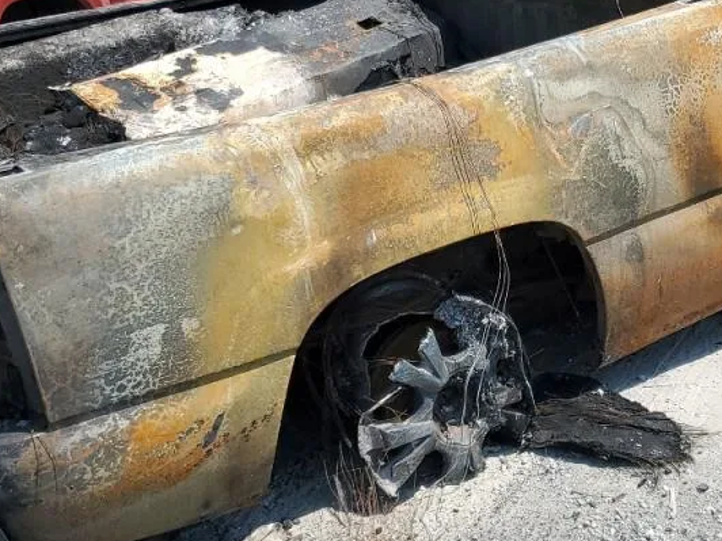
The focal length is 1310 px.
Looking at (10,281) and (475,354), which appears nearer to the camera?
(10,281)

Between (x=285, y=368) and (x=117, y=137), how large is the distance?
1341mm

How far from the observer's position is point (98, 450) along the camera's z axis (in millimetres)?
3032

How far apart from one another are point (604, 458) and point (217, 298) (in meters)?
1.36

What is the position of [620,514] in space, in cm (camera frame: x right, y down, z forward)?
(71, 66, 353)

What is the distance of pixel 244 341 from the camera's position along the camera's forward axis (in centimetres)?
313

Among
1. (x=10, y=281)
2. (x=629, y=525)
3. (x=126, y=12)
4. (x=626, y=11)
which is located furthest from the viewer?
(x=126, y=12)

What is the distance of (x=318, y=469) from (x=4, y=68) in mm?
1799

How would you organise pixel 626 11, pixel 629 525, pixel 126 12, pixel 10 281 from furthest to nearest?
pixel 126 12 → pixel 626 11 → pixel 629 525 → pixel 10 281

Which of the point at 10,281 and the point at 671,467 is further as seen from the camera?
the point at 671,467

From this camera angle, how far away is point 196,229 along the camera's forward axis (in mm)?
3012

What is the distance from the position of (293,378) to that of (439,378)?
1.70 feet

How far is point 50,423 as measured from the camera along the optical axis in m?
2.99

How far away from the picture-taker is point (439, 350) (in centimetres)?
354

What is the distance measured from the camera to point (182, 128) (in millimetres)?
4181

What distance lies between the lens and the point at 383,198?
3245 mm

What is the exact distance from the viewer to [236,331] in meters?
3.11

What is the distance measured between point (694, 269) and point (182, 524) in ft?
5.31

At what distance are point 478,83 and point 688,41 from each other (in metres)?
0.71

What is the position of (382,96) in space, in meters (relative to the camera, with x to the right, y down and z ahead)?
(0.06, -0.44, 3.30)

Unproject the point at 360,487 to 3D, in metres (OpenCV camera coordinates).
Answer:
(0.00, 0.61, 3.70)

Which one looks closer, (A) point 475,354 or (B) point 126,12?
(A) point 475,354

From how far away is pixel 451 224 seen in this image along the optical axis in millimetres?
3344
